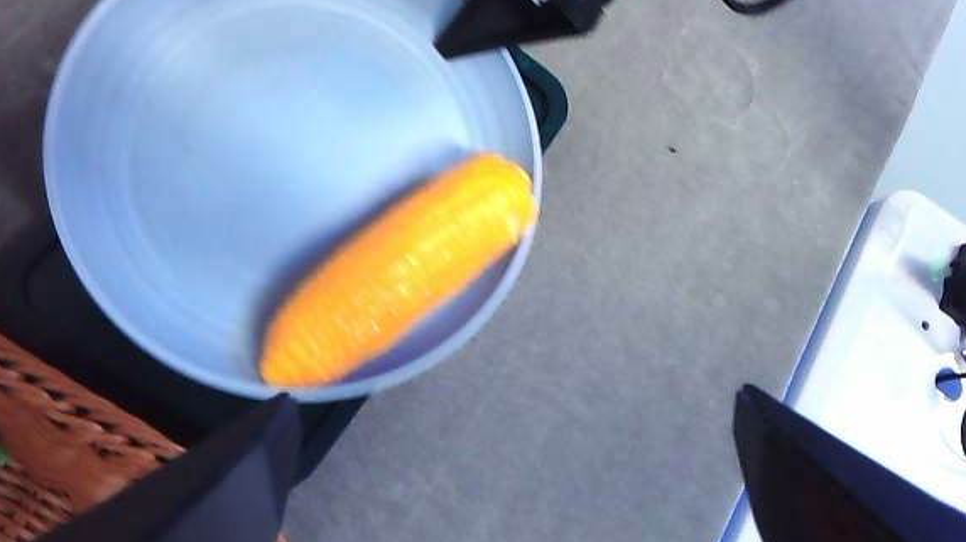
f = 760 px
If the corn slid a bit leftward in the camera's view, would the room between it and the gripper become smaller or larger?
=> larger
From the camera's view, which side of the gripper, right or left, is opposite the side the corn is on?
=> right
